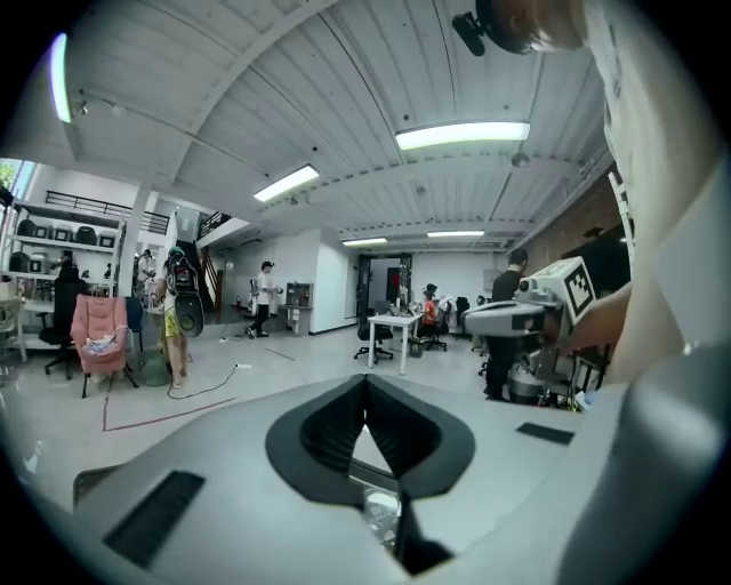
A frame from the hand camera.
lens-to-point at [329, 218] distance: 3.82m
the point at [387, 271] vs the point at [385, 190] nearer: The point at [385, 190]
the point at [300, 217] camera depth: 3.77m
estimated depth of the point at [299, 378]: 1.95m
